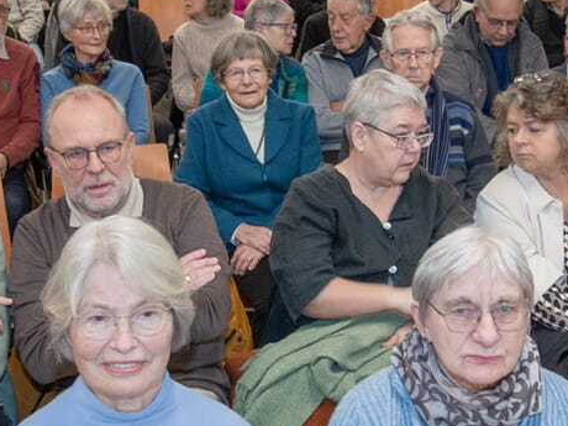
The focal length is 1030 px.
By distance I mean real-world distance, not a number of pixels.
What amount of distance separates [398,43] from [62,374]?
200 cm

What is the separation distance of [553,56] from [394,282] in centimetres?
360

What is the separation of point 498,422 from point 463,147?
7.74 ft

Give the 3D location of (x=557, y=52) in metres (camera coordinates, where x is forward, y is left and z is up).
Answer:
(5.98, -1.60, 0.94)

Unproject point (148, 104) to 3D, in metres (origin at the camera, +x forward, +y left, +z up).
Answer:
(5.03, 0.64, 0.51)

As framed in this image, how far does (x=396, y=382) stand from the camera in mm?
1852

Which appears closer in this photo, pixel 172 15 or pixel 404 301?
pixel 404 301

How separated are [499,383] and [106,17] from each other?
10.6 ft

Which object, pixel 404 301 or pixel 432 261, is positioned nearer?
pixel 432 261

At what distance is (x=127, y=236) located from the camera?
74.3 inches

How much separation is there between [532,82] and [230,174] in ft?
3.91

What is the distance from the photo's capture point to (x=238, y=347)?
3075 millimetres

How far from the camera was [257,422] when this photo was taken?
2445 mm

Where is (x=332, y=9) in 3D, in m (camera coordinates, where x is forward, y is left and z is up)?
(4.72, -0.23, 0.92)

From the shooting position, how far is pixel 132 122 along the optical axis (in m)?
4.71

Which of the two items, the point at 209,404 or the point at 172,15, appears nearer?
the point at 209,404

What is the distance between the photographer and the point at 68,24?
460cm

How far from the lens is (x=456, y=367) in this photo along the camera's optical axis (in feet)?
5.99

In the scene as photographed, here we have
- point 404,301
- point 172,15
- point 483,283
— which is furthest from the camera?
point 172,15

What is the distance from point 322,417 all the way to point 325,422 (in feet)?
0.05

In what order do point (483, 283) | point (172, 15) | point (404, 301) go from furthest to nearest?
point (172, 15) > point (404, 301) > point (483, 283)

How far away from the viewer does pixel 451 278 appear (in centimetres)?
184

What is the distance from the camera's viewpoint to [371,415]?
1.80 meters
